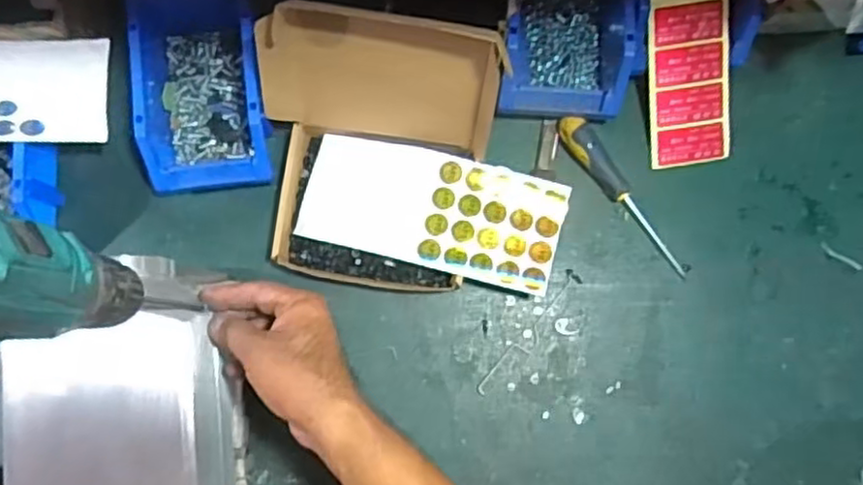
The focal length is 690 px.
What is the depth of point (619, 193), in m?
0.656
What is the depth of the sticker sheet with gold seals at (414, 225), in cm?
64.5
